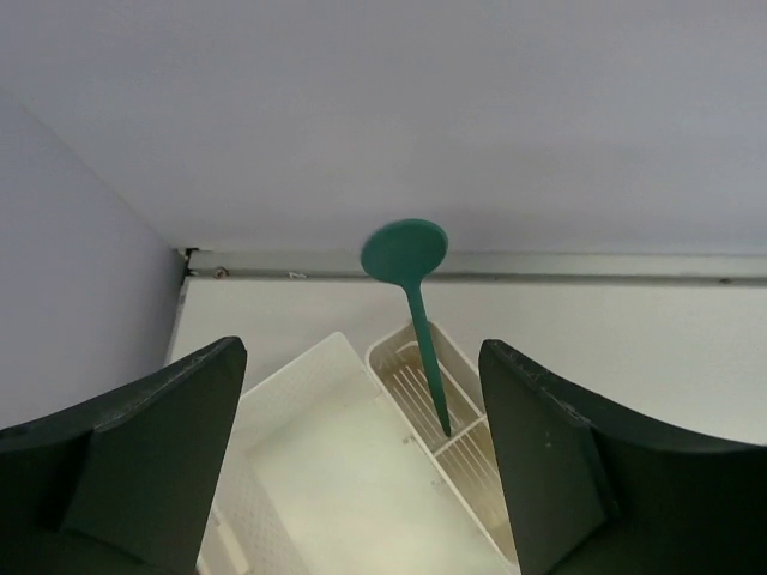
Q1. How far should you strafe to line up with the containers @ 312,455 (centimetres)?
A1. Left: 4.7 cm

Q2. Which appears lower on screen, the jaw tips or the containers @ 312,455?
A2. The containers @ 312,455

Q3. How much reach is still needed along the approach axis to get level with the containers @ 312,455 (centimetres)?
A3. 5.4 cm

